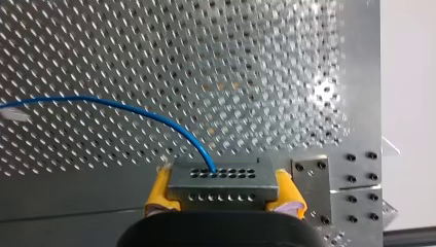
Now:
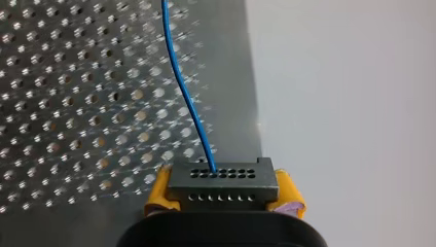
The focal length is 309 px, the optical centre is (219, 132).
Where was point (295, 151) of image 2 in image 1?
[406, 120]
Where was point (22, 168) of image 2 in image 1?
[218, 127]
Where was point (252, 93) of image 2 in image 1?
[377, 77]
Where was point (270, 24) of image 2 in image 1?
[396, 25]
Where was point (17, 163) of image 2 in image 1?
[216, 124]
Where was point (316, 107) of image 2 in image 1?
[424, 88]
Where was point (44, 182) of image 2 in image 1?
[232, 137]
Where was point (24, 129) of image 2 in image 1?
[220, 101]
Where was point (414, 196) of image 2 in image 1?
out of view
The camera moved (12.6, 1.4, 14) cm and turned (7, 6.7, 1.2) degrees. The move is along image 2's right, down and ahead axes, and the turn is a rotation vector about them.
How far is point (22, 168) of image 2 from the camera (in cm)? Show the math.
Same point in image 1: (218, 127)
Lens distortion: small
With the camera's turn undone = (218, 127) rotated by (-7, -6.7, -1.2) degrees = (182, 165)
Disparity in x = 182 - 22 = 160 px
Pixels from centre = 182 - 219 = -37 px
Depth = (focal length × move right - pixels from centre × move ahead) / disparity = (309 × 12.6 - (-37) × 14) / 160 = (3893.4 - (-518)) / 160 = 4411.4 / 160 = 27.6 cm
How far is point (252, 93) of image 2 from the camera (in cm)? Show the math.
Same point in image 1: (377, 77)
Lens distortion: small
With the camera's turn undone = (377, 77) rotated by (-7, -6.7, -1.2) degrees = (331, 114)
Disparity in x = 331 - 252 = 79 px
Pixels from centre = 331 - 219 = 112 px
Depth = (focal length × move right - pixels from centre × move ahead) / disparity = (309 × 12.6 - 112 × 14) / 79 = (3893.4 - 1568) / 79 = 2325.4 / 79 = 29.4 cm
